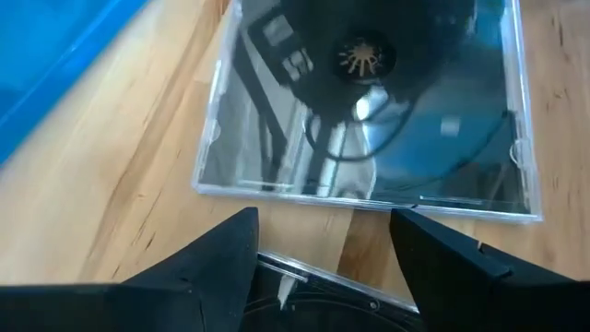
How much farther into the scene does the point at x=95, y=49 lie than the point at x=485, y=126, in centimetres?
2.9
Estimate the camera's range to the point at x=407, y=98. Report lengths in centimetres.
12.1
In terms of distance from the camera, does the point at x=573, y=203 exceed the point at x=174, y=23? (Y/N)
N.
distance from the point at x=174, y=23 to the point at x=20, y=195, in centimetres?
10.4
How far is the point at x=95, y=49 to the point at x=573, y=203, in centimetres?
21.6
Guess how far the point at x=26, y=215 is from the lens. Report lengths in centimetres.
12.4
How much distance lies between the point at x=407, y=98 and the point at x=26, y=215, point to point, in centimetres?
16.5
